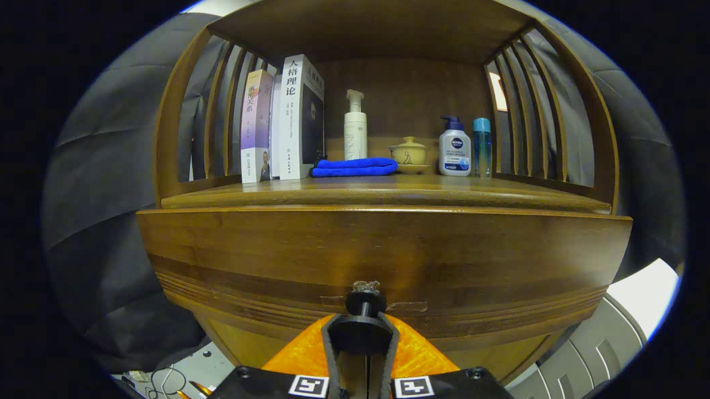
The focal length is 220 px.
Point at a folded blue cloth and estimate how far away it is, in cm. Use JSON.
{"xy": [355, 167], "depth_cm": 33.2}
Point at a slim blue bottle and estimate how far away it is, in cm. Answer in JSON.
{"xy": [482, 147], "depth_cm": 36.1}
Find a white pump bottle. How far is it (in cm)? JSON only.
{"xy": [355, 124], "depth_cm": 35.9}
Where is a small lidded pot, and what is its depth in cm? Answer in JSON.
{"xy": [408, 153], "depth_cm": 37.5}
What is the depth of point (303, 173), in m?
0.322
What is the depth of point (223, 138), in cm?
28.9
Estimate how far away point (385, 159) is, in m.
0.338
